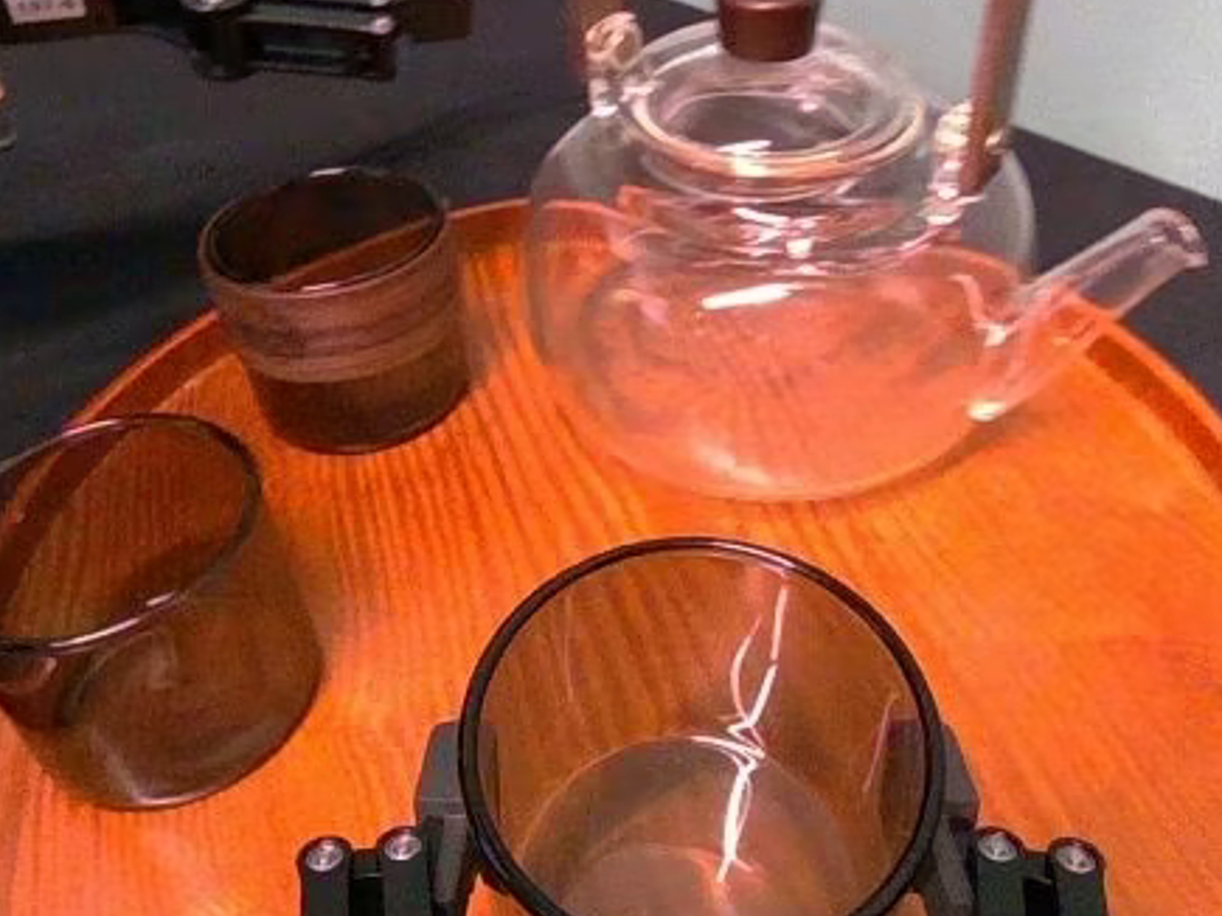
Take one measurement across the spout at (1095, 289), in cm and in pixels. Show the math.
Physical span ≈ 5.7 cm
Opposite edges: (992, 367), (1190, 219)
Apparent span = √((1190 − 992)² + (367 − 219)²) = 247 px
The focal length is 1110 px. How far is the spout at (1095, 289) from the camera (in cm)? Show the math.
Depth = focal length × physical span ÷ apparent span = 1110 × 5.7 ÷ 247 = 25.6 cm
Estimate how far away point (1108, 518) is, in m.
0.292
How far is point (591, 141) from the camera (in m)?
0.300
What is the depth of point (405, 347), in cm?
31.1
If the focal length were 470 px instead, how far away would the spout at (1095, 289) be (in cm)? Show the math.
Depth = focal length × physical span ÷ apparent span = 470 × 5.7 ÷ 247 = 10.8 cm
